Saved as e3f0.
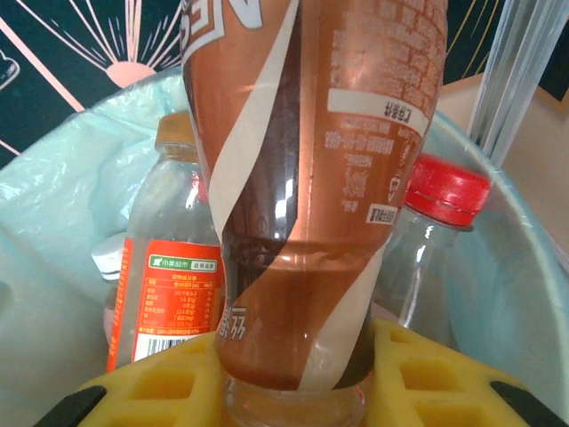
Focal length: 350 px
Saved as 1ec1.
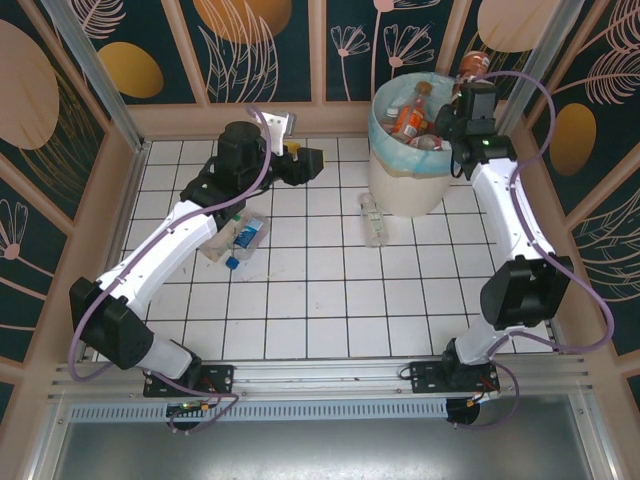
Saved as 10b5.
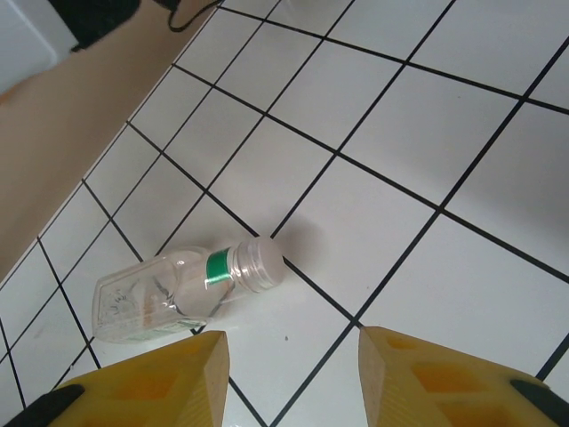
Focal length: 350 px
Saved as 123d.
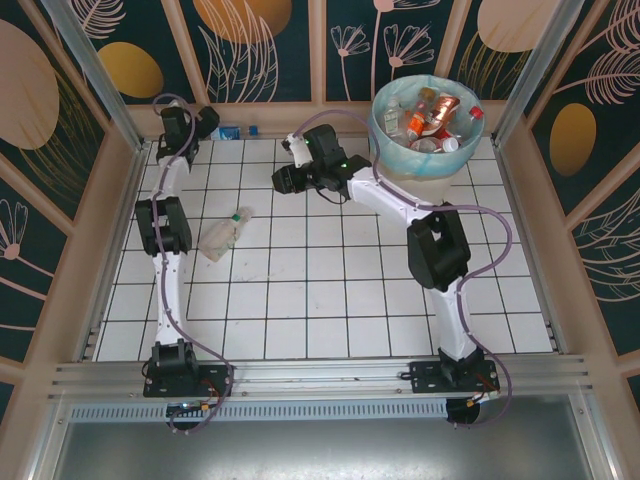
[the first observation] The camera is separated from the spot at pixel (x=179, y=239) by 18.6 centimeters.
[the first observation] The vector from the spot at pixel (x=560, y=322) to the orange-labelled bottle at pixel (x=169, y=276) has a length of 16.1 centimeters.
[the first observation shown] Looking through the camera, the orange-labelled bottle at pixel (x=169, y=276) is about 18.0 centimeters away.
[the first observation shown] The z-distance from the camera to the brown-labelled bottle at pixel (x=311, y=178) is 6.1 centimeters.
